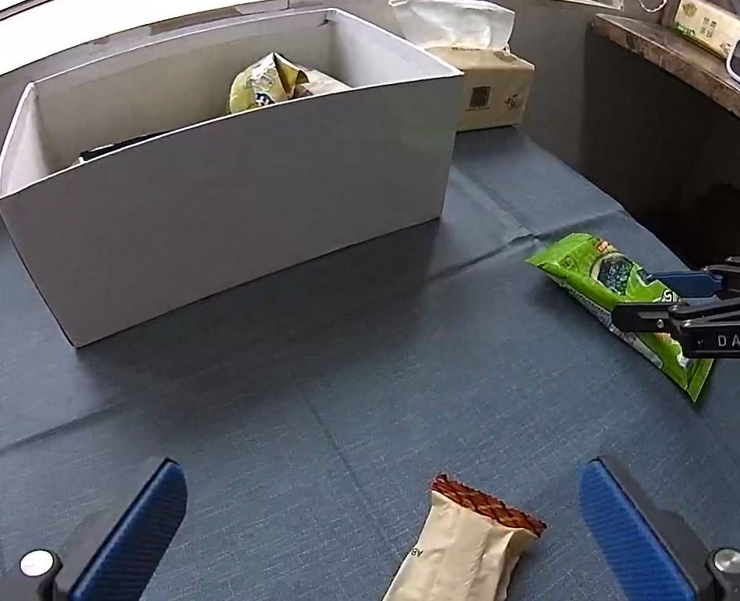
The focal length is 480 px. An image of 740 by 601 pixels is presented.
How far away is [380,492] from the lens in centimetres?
21.9

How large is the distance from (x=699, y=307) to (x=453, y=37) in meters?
0.351

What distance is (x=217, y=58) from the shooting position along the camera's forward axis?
0.374 metres

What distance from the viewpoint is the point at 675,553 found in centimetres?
6.3

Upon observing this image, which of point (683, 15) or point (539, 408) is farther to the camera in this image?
point (683, 15)

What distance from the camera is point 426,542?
18.8 cm

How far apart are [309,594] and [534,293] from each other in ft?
0.777

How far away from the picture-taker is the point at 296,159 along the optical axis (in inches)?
10.41

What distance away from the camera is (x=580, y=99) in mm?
695

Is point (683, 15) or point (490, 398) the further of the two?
point (683, 15)

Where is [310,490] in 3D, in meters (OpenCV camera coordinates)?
(-0.029, 0.092, 0.218)

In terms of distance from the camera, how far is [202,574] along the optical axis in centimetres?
18.5

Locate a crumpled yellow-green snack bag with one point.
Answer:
(278, 83)

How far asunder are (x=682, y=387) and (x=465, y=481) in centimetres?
15.8

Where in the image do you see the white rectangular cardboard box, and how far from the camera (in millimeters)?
[208,219], 260 millimeters

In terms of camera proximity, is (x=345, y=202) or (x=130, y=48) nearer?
(x=345, y=202)

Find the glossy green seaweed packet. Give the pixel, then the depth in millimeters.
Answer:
(590, 266), 309 millimeters

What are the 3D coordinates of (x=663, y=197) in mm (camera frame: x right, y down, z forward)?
(786, -288, 1095)

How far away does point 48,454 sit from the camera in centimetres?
21.6

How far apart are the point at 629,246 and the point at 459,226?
149 millimetres
